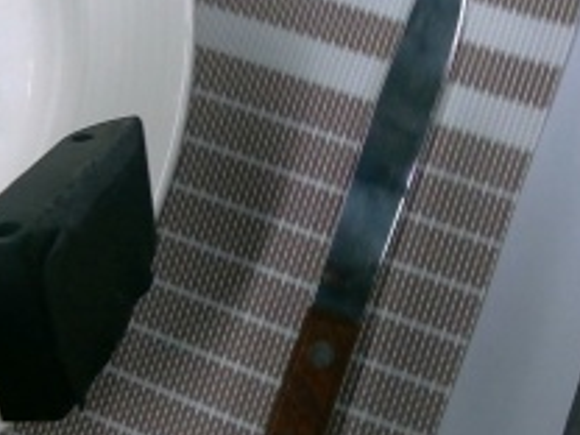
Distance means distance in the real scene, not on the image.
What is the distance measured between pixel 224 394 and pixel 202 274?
3.1cm

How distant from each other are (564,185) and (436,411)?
0.214 ft

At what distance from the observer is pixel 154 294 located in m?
0.163

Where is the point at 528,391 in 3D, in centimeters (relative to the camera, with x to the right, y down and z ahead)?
(5.9, 4.3, 14.9)

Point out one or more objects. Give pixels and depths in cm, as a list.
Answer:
- striped mat [520,20]: 15.1 cm
- knife [383,163]: 15.3 cm

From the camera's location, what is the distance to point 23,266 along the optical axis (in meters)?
0.070

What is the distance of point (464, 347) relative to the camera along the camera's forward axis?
0.151 meters

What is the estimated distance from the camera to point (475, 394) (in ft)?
0.493

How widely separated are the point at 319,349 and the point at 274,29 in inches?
3.34

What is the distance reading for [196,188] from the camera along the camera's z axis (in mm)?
162

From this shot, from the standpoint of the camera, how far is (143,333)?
163mm

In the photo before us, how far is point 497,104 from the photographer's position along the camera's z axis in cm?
15.1

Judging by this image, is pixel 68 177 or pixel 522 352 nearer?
pixel 68 177

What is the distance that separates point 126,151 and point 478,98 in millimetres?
96

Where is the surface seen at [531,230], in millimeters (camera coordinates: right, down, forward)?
(61, 3, 149)

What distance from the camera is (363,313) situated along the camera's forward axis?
0.504 ft

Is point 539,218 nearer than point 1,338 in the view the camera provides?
No
